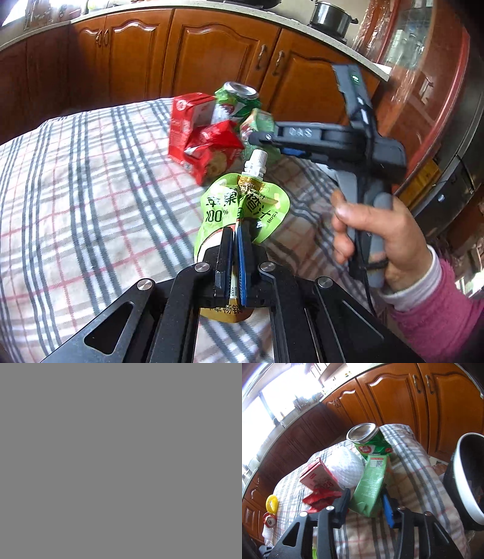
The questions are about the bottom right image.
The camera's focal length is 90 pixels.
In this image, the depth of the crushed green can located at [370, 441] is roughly 0.125m.
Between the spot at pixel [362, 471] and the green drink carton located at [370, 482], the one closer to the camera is the green drink carton located at [370, 482].
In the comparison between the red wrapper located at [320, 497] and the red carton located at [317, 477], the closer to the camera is the red wrapper.
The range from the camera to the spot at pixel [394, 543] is 0.090m.
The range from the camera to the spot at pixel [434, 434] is 0.449m.
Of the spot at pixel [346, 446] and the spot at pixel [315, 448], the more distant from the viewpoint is the spot at pixel [315, 448].
